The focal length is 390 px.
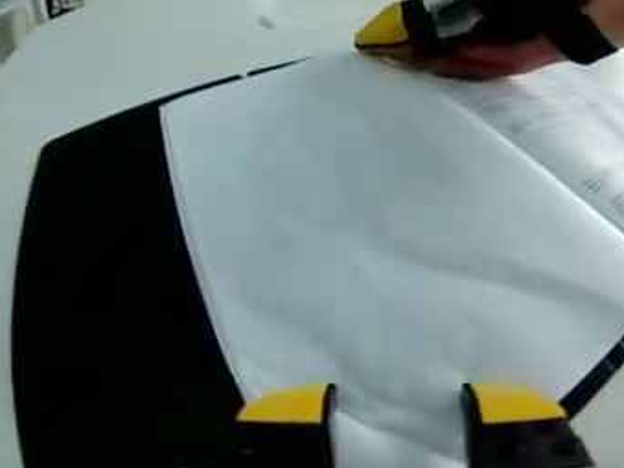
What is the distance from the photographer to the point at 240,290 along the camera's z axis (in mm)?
162

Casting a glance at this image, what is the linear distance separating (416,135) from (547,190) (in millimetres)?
83

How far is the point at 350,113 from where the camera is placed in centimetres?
24.2

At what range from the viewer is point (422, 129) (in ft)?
0.727

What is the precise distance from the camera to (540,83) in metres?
0.268

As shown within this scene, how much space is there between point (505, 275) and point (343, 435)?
94 millimetres

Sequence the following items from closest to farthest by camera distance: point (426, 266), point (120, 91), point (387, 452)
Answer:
point (387, 452)
point (426, 266)
point (120, 91)

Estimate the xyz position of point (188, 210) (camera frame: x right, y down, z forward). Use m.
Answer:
(-0.065, -0.011, 0.197)

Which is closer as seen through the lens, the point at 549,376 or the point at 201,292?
the point at 549,376

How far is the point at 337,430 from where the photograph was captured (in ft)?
0.388

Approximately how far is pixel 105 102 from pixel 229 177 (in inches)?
7.45

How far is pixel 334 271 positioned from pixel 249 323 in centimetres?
4.1

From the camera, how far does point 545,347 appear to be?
0.411ft

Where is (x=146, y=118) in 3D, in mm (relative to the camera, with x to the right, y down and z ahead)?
(-130, -83, 270)

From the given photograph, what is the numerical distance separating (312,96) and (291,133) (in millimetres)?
47

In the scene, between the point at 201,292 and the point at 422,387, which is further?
the point at 201,292

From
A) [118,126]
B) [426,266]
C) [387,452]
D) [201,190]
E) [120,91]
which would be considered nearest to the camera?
[387,452]

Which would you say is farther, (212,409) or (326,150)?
(326,150)

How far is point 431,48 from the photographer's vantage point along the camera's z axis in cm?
26.5

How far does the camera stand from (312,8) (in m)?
0.449

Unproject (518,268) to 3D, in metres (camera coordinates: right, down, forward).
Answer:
(0.088, 0.016, 0.150)

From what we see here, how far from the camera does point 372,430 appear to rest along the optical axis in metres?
0.117

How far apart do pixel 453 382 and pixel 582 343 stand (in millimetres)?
57
